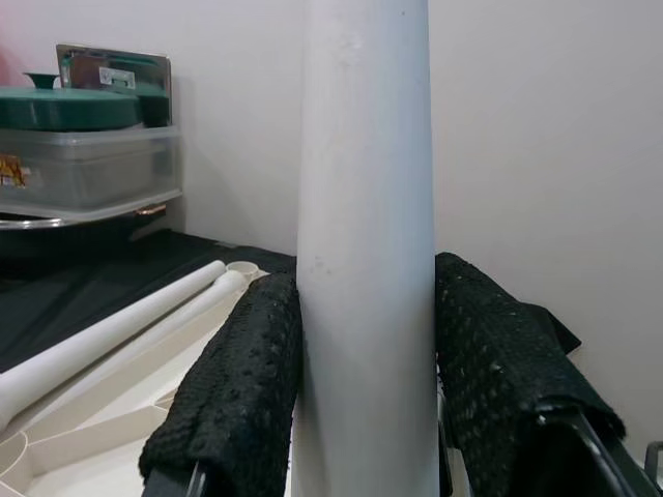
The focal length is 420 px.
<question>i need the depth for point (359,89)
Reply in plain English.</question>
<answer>It's roughly 3.2 in from the lens.</answer>
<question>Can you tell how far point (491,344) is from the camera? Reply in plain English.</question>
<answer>Close to 2.5 in.</answer>
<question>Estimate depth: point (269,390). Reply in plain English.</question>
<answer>It's 2.4 in away.</answer>
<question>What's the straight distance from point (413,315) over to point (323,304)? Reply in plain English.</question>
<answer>Looks like 0.7 in.</answer>
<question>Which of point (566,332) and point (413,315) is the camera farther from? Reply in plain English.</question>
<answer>My answer is point (566,332).</answer>
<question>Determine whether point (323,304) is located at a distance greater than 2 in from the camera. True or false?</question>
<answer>True</answer>
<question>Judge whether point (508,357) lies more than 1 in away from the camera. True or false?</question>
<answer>True</answer>
